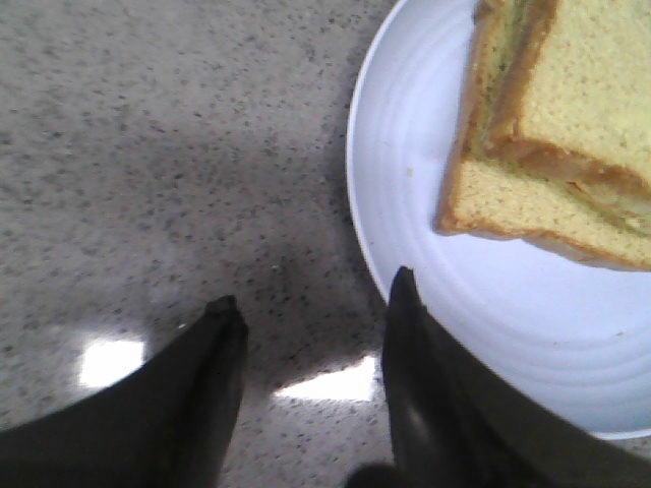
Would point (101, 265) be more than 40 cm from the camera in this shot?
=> nope
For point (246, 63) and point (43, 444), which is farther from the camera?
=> point (246, 63)
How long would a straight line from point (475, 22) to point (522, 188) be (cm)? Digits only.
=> 8.6
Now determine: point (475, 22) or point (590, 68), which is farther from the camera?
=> point (475, 22)
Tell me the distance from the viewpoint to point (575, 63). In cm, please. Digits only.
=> 17.9
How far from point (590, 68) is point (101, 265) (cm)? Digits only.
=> 20.4
